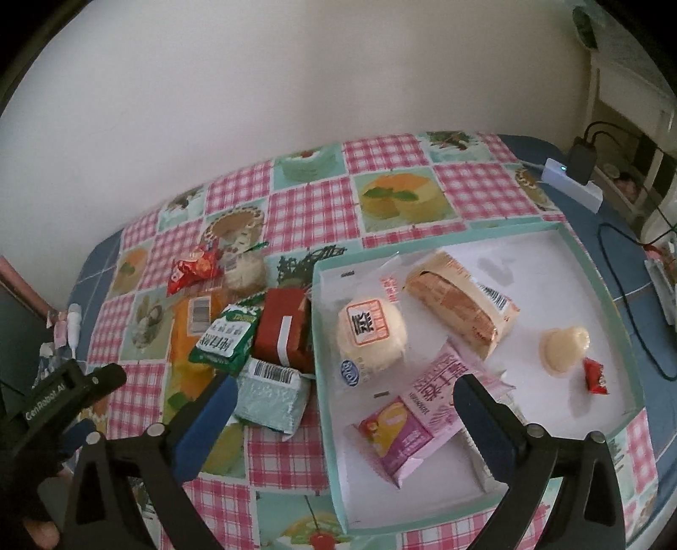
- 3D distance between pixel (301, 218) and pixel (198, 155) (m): 0.28
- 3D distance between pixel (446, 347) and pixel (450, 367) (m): 0.02
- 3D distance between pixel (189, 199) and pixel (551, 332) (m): 0.55
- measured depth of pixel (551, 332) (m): 0.18
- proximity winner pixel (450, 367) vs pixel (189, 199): pixel (450, 367)
